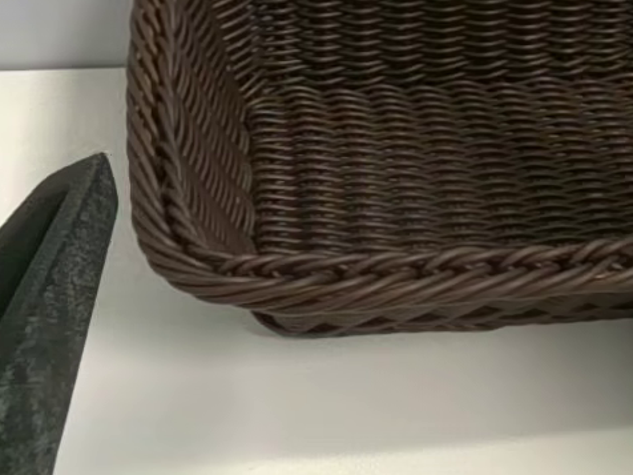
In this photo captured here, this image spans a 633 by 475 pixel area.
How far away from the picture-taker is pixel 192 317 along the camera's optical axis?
357 mm

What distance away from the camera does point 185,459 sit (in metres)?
0.32

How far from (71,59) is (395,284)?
25.3 cm

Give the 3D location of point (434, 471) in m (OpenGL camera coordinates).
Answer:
(0.045, -0.087, -0.320)

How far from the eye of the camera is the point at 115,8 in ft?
1.34

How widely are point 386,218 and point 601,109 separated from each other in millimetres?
129

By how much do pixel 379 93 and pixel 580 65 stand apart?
0.10 m

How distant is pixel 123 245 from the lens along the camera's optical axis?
0.38 m

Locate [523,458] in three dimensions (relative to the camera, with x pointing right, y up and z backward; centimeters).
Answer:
(7.9, -8.3, -32.3)

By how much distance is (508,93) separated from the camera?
41.3 cm

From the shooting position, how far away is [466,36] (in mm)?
403

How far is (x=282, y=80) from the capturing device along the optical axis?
0.41 m

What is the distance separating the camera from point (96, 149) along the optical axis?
0.41 m

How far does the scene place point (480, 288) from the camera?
253 mm

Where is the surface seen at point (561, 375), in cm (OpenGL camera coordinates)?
(10.0, -5.6, -34.3)

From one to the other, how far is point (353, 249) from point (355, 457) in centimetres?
8.5
